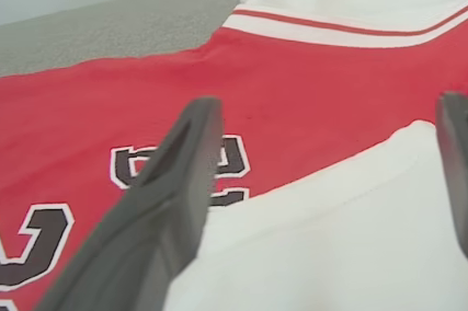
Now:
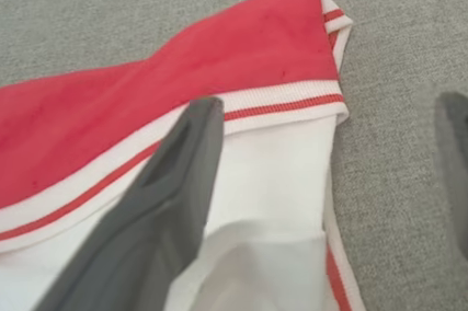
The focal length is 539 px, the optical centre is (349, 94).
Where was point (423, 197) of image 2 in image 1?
out of view
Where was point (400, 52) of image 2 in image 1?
out of view
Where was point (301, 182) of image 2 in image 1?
out of view
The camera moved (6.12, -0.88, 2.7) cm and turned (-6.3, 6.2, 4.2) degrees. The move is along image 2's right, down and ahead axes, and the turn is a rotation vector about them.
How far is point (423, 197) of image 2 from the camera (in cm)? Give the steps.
Same point in image 1: out of view, so can't triangulate
Depth by eye ≈ 16.5 cm
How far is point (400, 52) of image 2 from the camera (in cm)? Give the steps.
Same point in image 1: out of view, so can't triangulate
Depth by eye ≈ 21.0 cm
